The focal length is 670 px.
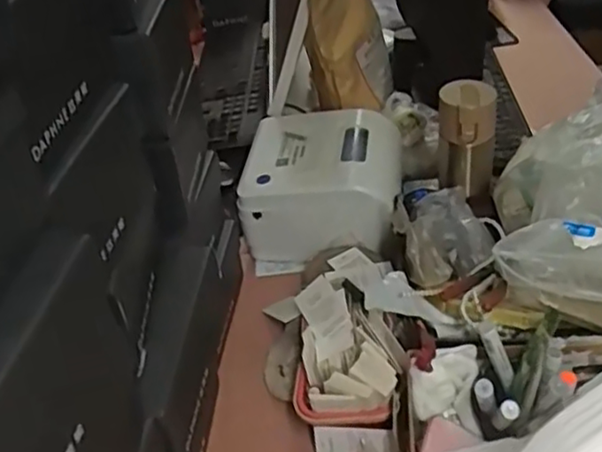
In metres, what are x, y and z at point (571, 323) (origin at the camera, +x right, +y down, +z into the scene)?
(0.260, 0.095, 0.627)

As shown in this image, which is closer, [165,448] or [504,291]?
[165,448]

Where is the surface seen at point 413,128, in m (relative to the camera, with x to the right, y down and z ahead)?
(0.161, -0.139, 0.943)

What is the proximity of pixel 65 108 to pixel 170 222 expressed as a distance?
0.220 metres

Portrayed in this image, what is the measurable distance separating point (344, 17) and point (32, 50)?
2.108ft

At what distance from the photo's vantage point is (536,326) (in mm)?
621

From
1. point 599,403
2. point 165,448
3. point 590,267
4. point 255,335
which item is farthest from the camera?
point 255,335

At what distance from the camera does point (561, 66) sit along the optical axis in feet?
5.488

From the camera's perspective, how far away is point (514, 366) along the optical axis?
60.1 cm

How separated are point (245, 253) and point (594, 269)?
44.6cm

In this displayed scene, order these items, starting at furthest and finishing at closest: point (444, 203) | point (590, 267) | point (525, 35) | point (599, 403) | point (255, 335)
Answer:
point (525, 35) → point (255, 335) → point (444, 203) → point (590, 267) → point (599, 403)

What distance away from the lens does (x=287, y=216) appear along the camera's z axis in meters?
0.829

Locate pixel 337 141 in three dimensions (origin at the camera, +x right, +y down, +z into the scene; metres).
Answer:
(0.047, -0.108, 0.855)

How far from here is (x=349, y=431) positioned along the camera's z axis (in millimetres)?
645

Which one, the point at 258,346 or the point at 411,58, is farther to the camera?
the point at 411,58

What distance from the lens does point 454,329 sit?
64.8cm

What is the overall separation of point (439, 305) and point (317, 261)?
21.5 centimetres

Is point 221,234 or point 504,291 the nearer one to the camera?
point 504,291

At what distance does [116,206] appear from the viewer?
48.3 cm

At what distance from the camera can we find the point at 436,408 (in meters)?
0.580

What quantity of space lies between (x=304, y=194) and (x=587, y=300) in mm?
345

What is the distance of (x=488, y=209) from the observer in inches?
30.97

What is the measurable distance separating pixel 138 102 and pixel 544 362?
0.379 metres
